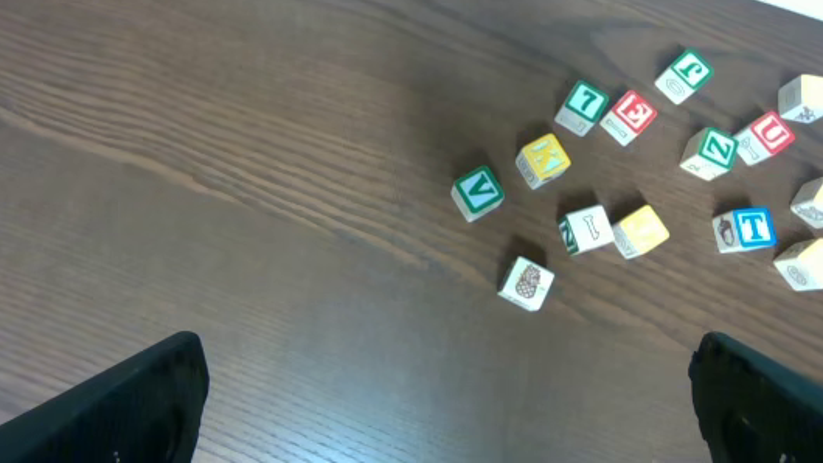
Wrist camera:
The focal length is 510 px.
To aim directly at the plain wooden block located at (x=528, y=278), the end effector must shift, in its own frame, down.
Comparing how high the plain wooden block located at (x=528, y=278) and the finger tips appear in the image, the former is higher.
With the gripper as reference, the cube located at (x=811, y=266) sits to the right.
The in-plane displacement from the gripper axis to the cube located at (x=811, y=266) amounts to 29 centimeters to the right and 16 centimeters down.
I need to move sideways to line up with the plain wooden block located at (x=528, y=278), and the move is 6 centimeters to the right.
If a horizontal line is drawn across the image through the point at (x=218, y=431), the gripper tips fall above it.
